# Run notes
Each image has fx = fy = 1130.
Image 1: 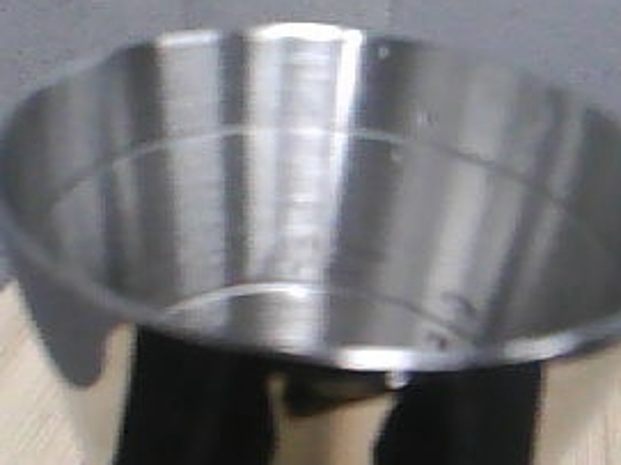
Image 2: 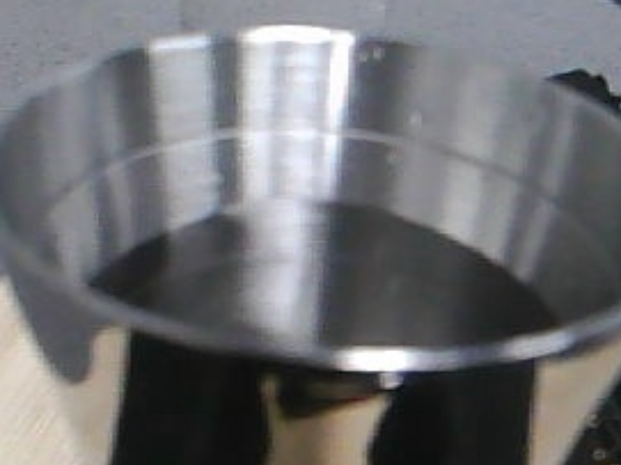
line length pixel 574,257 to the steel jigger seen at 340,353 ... 4.3 cm.
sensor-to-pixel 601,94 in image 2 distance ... 26.8 cm.
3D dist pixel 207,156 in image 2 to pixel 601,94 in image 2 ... 18.8 cm.
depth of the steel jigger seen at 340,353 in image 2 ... 5.7 cm.
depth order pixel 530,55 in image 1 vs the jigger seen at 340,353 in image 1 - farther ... Pixel 530,55 in image 1.
